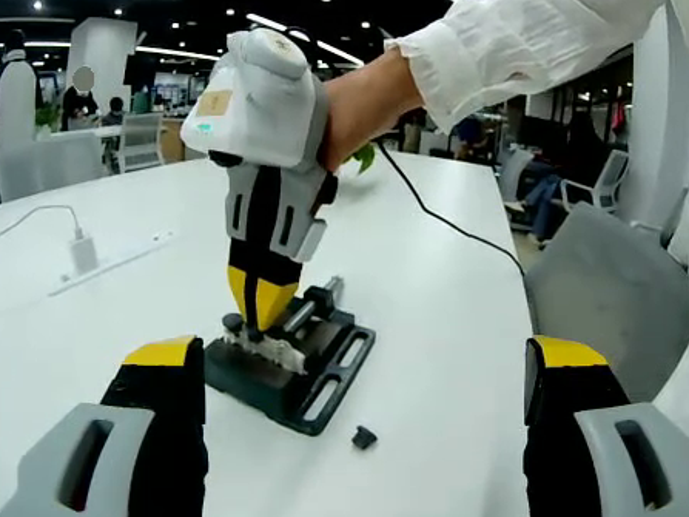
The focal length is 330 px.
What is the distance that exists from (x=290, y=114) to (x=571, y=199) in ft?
8.532

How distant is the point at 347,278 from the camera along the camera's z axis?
18.83 inches

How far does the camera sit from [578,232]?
1.295 ft

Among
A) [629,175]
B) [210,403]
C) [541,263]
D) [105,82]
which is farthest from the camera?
[105,82]

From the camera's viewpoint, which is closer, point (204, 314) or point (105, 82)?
point (204, 314)

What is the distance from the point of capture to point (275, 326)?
295 millimetres

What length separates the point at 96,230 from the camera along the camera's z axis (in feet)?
1.688

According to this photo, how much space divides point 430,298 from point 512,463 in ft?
0.878

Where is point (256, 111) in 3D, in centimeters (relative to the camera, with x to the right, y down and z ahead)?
(-4.5, -7.3, 14.8)

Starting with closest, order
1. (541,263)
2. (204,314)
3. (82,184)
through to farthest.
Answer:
1. (204,314)
2. (541,263)
3. (82,184)

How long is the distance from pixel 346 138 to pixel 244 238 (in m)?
0.102

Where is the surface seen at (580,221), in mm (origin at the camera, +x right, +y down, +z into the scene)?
(360, -42, 401)

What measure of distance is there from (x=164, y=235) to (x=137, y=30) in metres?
5.663

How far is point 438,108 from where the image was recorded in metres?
0.210

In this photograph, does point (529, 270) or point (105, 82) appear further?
point (105, 82)

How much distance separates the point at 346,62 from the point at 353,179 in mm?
5032

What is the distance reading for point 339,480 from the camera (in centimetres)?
19.5

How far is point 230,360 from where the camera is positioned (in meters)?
0.243

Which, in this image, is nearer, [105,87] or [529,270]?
[529,270]

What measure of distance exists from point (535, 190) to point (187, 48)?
5.799 m

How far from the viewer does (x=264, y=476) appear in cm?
19.1

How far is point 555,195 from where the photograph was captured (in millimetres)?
2155

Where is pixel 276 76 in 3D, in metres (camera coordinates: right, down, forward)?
(-0.034, -0.087, 0.138)
